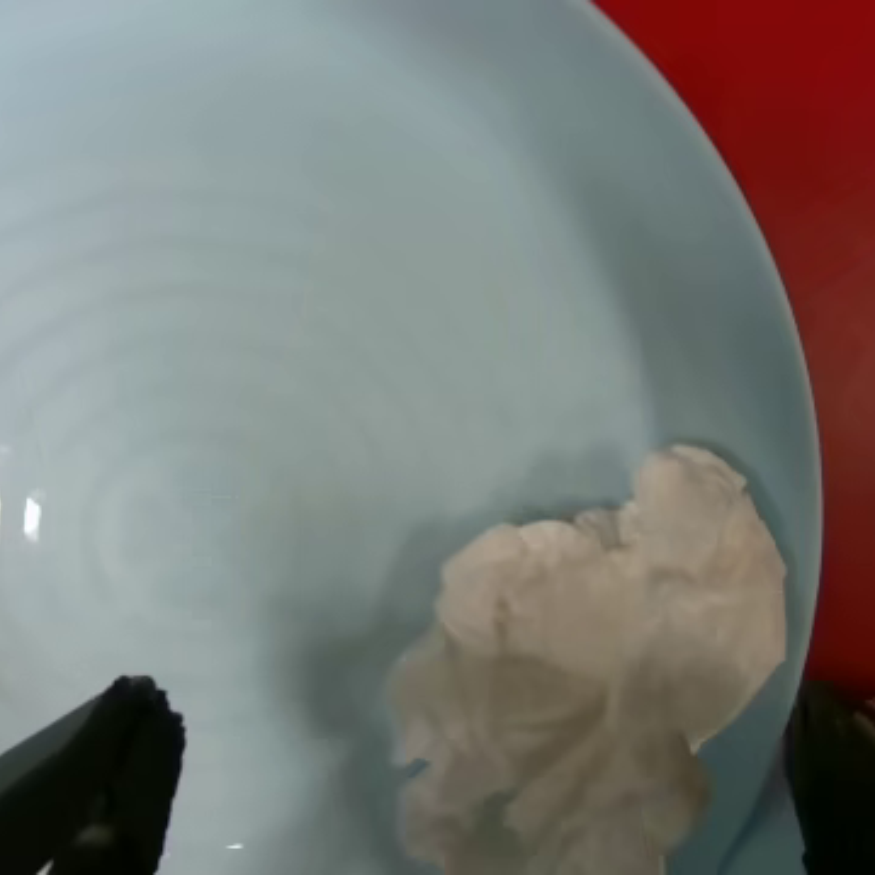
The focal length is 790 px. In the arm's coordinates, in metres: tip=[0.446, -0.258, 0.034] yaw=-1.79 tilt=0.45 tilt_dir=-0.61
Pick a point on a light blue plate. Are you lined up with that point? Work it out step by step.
Light blue plate: pixel (227, 292)
Going straight down, the gripper lands at: (439, 633)
Error right in the picture ≈ -0.034 m
Error up in the picture ≈ 0.055 m
Picture right, in the arm's axes = (cos(yaw), sin(yaw)) = (cos(-1.79), sin(-1.79)) = (-0.217, -0.976)
Picture up, in the arm's axes = (-sin(yaw), cos(yaw)) = (0.976, -0.217)
Move = error right * picture right + error up * picture up = -0.034 * (-0.217, -0.976) + 0.055 * (0.976, -0.217) = (0.061, 0.021) m
New position = tip + move = (0.446, -0.258) + (0.061, 0.021) = (0.507, -0.237) m
Length of the move = sqrt(0.061^2 + 0.021^2) = 0.065 m
Lined up (within 0.02 m)? 0.065 >= 0.02, so no
